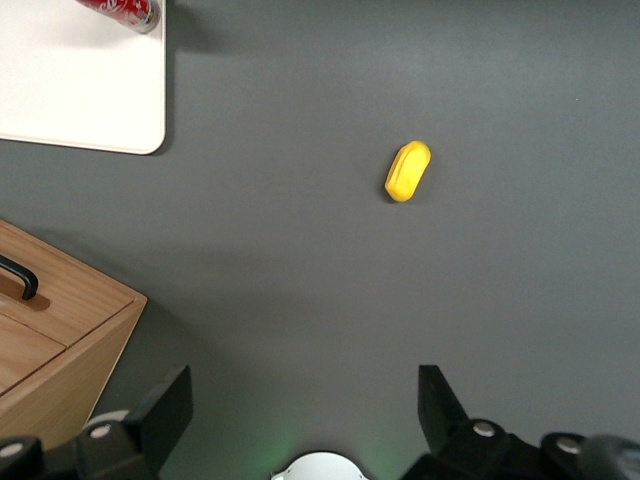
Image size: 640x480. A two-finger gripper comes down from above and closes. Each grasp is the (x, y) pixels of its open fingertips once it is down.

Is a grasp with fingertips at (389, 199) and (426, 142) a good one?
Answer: Yes

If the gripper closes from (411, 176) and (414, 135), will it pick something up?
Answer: No

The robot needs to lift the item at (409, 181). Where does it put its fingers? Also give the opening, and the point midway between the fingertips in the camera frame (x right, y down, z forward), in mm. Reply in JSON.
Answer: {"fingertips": [[385, 161], [423, 178]], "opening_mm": 57, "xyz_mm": [109, -96, 526]}

